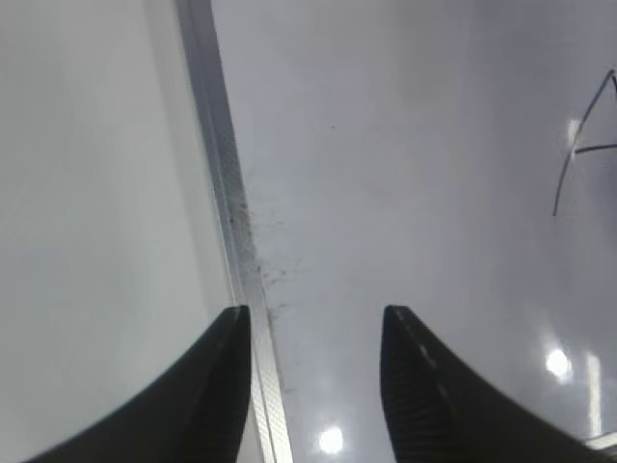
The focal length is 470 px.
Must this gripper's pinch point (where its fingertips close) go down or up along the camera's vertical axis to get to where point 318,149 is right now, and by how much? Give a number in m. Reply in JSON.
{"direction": "up", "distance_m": 0.074}

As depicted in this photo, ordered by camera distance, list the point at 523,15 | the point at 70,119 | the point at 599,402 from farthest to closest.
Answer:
the point at 599,402 → the point at 523,15 → the point at 70,119

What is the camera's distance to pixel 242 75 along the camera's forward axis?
262mm

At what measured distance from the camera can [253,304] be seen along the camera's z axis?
281 mm

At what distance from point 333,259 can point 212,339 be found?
19.2 centimetres

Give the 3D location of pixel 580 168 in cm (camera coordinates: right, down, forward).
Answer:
(17.8, -3.1, 31.3)

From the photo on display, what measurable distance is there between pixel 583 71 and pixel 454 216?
12.4cm

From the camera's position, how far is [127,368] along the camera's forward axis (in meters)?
0.280

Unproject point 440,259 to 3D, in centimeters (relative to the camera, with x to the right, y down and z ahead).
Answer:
(8.3, 2.8, 30.1)

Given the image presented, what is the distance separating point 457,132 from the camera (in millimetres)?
292

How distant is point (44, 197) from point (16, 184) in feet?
0.048

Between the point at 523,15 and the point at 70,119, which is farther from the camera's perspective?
the point at 523,15

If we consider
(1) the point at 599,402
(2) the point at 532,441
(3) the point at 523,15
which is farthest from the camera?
(1) the point at 599,402

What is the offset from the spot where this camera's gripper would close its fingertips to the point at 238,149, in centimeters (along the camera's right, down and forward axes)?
(-4.2, -7.3, 14.7)

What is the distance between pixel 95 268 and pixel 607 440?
370 mm

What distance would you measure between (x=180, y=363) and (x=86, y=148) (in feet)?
0.675

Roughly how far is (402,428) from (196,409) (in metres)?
0.047

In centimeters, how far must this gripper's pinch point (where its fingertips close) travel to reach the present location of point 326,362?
18.3

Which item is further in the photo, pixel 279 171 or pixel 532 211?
pixel 532 211

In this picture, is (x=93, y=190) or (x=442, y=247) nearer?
(x=93, y=190)

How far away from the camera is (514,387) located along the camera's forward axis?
1.067ft

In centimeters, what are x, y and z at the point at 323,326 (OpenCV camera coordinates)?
(0.9, 6.8, 29.1)

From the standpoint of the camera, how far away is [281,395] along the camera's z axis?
0.291 metres

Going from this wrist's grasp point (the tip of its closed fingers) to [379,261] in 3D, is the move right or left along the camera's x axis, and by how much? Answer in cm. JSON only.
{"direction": "right", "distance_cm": 4.1}

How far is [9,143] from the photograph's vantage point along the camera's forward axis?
9.88 inches

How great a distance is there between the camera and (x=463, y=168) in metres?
0.296

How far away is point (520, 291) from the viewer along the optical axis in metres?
0.316
